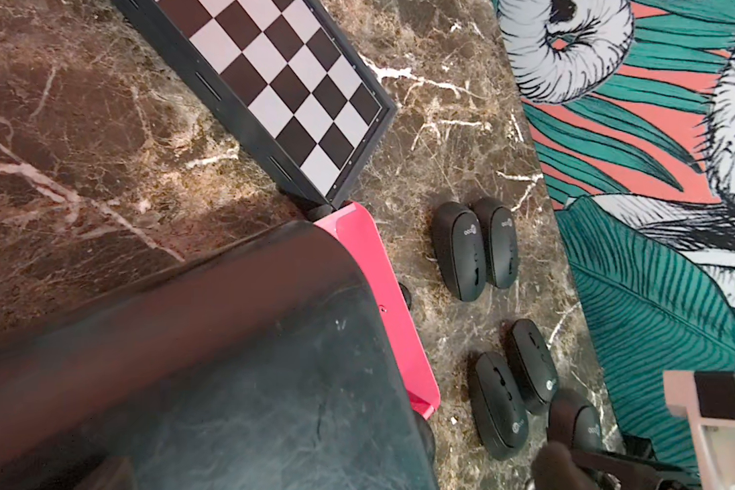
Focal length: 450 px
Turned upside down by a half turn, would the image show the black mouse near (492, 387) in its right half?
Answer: no
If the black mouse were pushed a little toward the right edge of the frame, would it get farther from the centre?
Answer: yes
